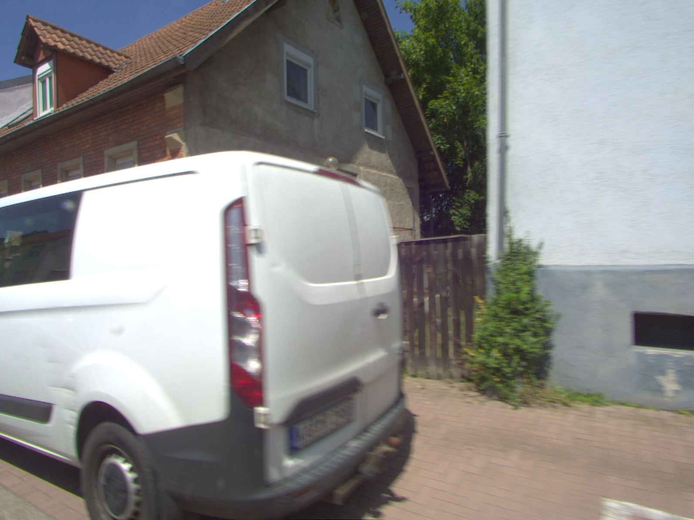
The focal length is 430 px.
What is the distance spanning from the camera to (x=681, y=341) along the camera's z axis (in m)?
3.95

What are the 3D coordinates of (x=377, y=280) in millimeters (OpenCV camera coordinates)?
(184, 122, 2624)

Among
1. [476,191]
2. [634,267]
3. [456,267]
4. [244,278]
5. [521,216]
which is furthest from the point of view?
[476,191]

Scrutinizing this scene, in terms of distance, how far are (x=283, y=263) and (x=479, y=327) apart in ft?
10.9

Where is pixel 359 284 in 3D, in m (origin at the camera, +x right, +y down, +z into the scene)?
(0.07, 0.13, 2.42)

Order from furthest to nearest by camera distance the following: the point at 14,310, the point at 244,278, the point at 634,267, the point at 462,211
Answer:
the point at 462,211, the point at 634,267, the point at 14,310, the point at 244,278

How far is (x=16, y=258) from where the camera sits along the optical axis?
3243mm

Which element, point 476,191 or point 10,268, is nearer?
point 10,268

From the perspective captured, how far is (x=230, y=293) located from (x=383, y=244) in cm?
122

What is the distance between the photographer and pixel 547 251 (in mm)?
4399

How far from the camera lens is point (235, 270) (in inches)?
69.9

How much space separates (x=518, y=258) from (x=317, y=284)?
10.2ft

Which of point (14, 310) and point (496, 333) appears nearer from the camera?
point (14, 310)

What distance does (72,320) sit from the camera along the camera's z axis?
89.2 inches

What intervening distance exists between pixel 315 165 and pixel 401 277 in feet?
3.50

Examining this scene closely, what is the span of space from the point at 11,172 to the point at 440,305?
12.6 meters

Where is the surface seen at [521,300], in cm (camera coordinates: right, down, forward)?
(171, 38, 424)

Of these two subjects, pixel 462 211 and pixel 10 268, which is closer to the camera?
pixel 10 268

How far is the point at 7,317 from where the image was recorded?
261 cm

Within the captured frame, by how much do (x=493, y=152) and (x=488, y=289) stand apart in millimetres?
1426

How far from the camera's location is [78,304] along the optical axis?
2.23 meters

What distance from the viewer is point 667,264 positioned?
12.7 feet

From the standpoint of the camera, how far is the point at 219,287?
183cm
